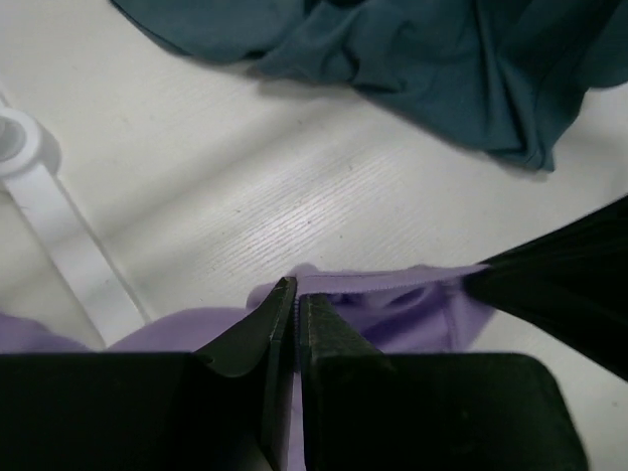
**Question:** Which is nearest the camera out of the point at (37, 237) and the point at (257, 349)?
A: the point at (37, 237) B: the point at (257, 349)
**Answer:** B

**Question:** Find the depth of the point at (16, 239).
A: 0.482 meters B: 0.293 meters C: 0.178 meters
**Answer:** B

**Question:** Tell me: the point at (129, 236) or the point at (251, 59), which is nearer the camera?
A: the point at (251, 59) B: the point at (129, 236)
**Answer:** B

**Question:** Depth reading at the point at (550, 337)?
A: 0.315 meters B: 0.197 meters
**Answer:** A

